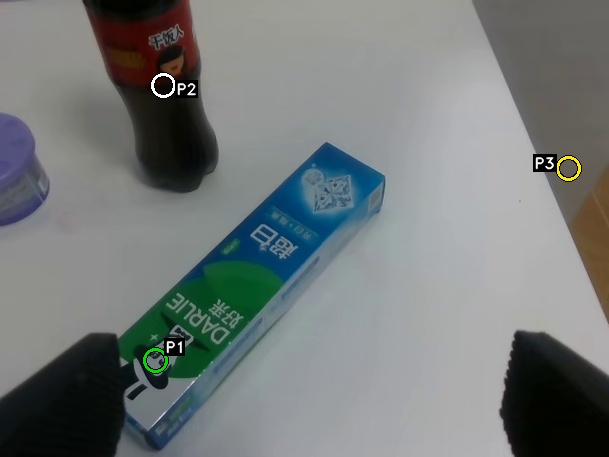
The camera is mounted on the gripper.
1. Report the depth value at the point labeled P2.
370 millimetres
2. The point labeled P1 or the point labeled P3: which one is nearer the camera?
the point labeled P1
